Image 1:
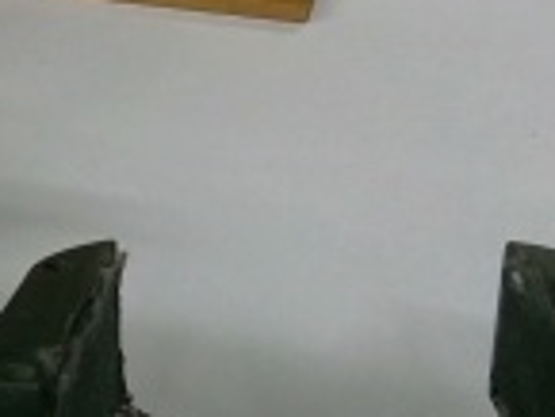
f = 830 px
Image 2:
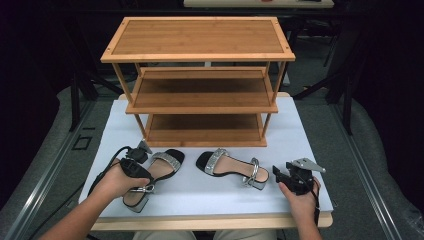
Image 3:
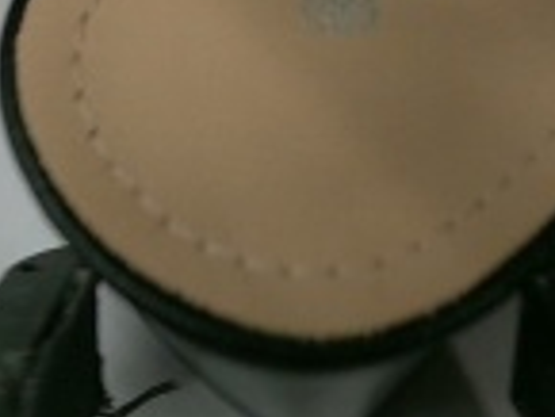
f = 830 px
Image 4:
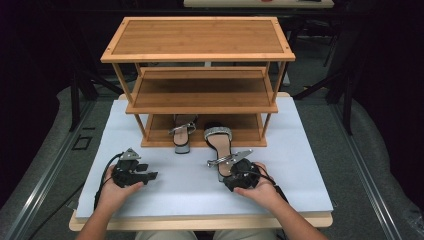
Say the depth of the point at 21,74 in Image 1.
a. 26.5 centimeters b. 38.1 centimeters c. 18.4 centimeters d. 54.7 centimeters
c. 18.4 centimeters
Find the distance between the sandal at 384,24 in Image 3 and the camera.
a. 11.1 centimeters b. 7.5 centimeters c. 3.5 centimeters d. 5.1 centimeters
b. 7.5 centimeters
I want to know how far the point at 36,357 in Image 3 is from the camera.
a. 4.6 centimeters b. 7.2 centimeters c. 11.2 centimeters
b. 7.2 centimeters
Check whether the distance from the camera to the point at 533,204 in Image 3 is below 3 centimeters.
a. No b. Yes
a. No
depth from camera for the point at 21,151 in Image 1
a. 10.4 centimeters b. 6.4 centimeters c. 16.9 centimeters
c. 16.9 centimeters
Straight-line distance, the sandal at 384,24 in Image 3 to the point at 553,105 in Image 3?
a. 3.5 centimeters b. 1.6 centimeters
b. 1.6 centimeters
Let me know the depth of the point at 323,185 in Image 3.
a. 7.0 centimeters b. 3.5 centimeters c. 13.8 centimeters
a. 7.0 centimeters
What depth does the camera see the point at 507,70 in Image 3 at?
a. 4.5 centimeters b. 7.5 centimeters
b. 7.5 centimeters
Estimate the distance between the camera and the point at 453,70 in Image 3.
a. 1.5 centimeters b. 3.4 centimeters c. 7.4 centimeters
c. 7.4 centimeters
